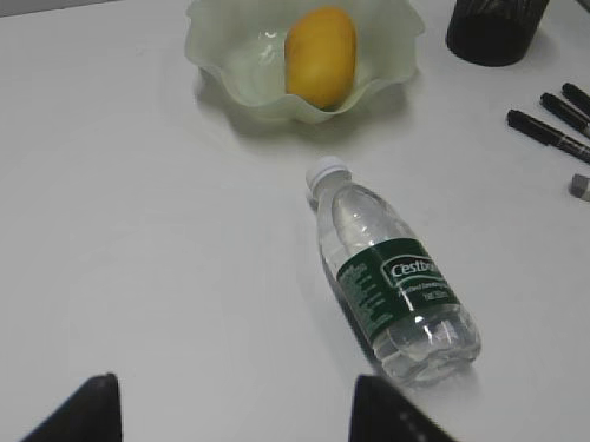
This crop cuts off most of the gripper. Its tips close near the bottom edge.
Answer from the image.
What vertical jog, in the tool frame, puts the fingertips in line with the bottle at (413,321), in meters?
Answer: It's 0.077 m down.
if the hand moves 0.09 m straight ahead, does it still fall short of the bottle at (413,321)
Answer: Yes.
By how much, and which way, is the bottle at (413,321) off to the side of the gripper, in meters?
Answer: For the bottle at (413,321): 0.108 m right.
